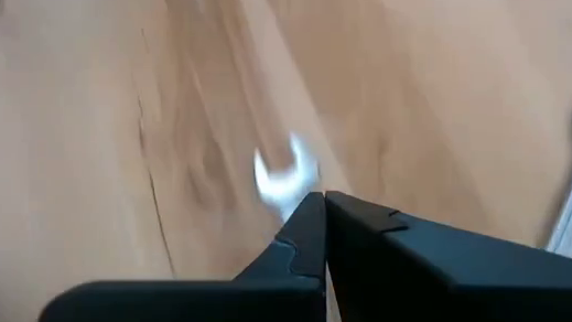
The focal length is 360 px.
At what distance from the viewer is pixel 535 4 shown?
5.87 inches

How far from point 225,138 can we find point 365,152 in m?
0.061

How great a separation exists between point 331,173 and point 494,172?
6.5cm

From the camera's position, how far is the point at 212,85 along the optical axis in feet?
0.533

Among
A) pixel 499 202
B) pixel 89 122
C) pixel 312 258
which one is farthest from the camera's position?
pixel 89 122

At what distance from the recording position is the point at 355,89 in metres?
0.153

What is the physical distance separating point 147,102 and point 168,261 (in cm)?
7.2

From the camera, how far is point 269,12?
0.165m

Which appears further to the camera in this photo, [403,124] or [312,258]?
[403,124]

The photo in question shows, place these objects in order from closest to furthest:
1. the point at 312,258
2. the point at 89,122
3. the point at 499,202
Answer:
the point at 312,258
the point at 499,202
the point at 89,122

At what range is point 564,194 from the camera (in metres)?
0.134

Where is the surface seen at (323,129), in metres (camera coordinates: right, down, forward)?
(0.016, -0.013, 0.152)

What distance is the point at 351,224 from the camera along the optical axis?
78 mm

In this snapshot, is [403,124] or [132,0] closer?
[403,124]

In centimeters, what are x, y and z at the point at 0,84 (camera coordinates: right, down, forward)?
(-14.1, -3.8, 17.8)

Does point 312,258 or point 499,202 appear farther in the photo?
point 499,202

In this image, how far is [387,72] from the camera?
153 millimetres

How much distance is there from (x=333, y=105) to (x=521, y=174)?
80mm

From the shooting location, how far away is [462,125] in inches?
5.68

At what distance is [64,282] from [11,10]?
142 millimetres

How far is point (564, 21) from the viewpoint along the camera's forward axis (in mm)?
146

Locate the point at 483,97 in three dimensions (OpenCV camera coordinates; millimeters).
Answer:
(82, -26, 145)

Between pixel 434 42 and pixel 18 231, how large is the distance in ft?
0.666
